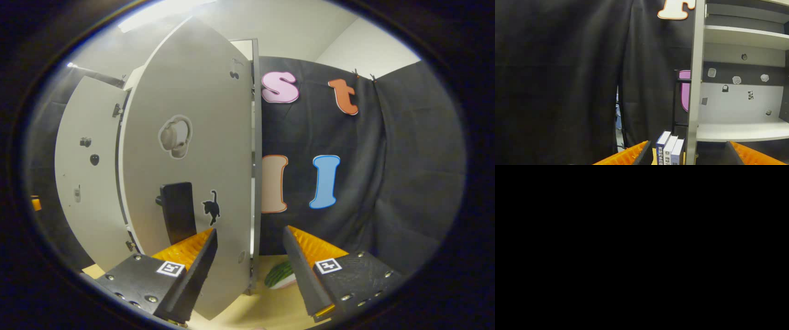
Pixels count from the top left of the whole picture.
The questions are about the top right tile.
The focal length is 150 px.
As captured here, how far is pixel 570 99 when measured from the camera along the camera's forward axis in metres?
0.58

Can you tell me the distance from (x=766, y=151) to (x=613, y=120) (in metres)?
0.85

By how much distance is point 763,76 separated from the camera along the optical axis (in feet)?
1.87

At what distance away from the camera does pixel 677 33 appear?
0.79 metres

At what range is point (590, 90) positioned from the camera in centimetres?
66.6

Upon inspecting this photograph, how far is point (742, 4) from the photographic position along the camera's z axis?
0.44 meters

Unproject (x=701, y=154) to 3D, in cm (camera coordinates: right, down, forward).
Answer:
(25.8, 40.3, 60.8)

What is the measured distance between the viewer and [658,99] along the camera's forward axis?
85.6 centimetres

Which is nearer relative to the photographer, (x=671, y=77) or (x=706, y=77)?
(x=706, y=77)

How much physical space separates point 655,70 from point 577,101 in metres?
0.46

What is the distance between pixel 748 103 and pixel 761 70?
20.5cm

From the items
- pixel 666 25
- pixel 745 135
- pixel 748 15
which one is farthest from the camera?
pixel 666 25

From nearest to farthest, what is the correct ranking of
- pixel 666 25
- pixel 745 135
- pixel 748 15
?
pixel 745 135 → pixel 748 15 → pixel 666 25

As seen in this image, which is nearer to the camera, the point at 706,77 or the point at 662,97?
the point at 706,77

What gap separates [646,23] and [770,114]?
933 mm

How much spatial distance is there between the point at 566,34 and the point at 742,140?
80.6 cm

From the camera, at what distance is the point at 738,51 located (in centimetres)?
61.8

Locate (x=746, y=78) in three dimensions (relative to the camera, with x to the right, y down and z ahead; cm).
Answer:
(50.4, -2.0, 60.6)

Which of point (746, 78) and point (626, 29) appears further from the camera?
point (626, 29)

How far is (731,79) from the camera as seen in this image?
63.6 cm

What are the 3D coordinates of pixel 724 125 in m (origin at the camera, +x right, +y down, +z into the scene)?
(0.342, 0.223, 0.558)

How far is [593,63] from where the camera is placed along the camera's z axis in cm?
66.7

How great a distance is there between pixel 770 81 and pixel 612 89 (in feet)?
2.74
